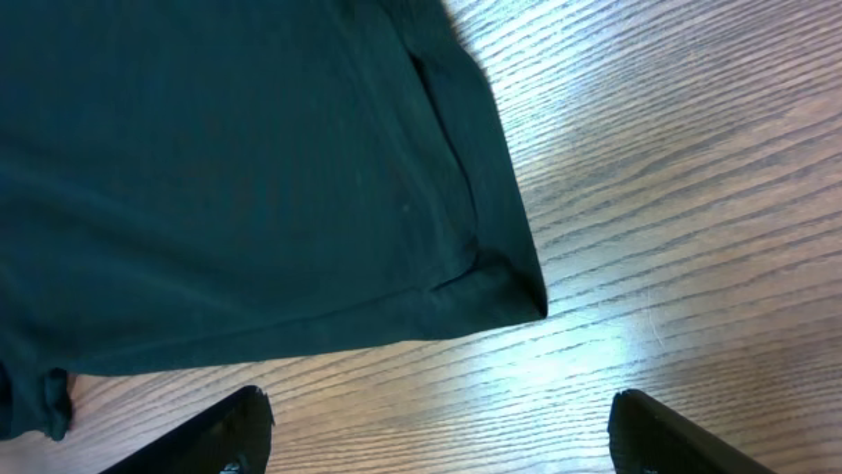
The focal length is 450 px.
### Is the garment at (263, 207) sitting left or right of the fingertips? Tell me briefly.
From what I can see, left.

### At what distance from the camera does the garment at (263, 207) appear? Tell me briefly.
It's roughly 26.1 cm from the lens.

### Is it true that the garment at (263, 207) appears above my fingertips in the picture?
Yes.

